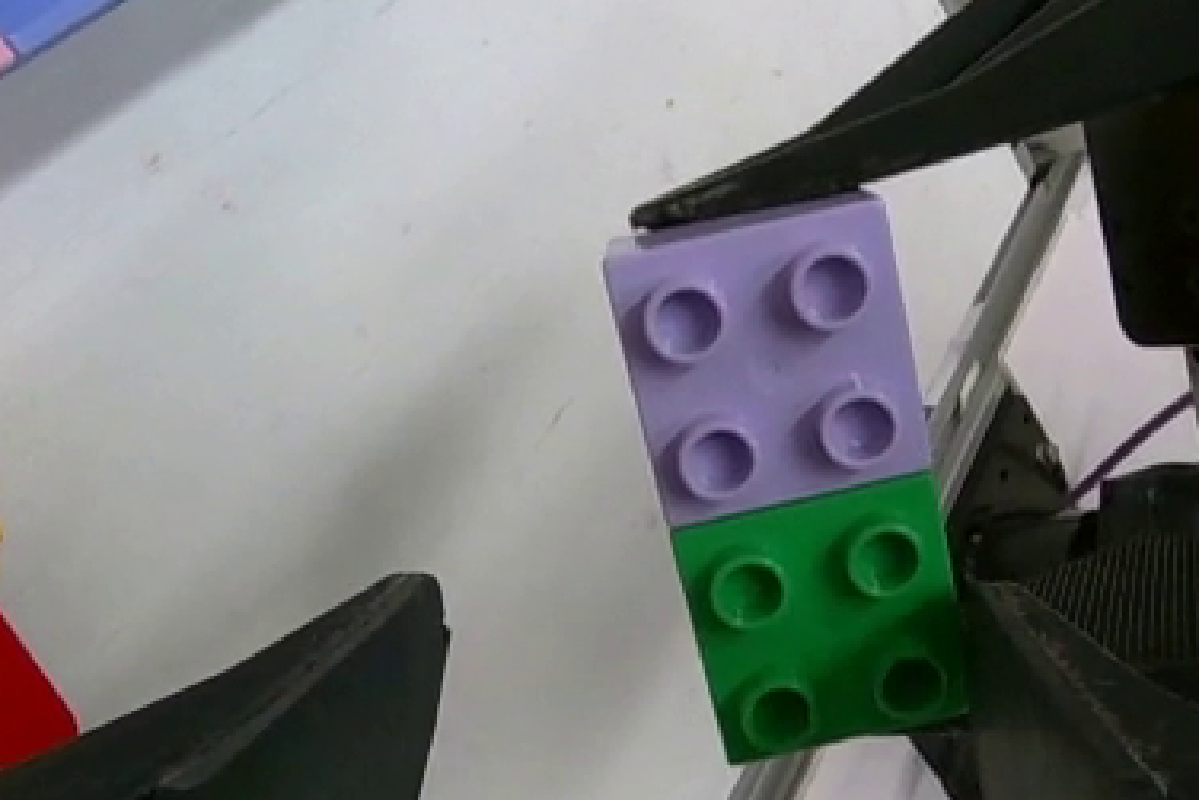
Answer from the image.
Which side of the photo, top or bottom, should a crop start from so that the lilac brick at pixel (763, 329) disappears before the green brick at pixel (821, 597)?
(A) bottom
(B) top
-> (B) top
A person stands in front of the camera, facing it. Which of their hands, left or right, is nearer to the green brick at pixel (821, 597)?
(A) left
(B) right
-> (A) left
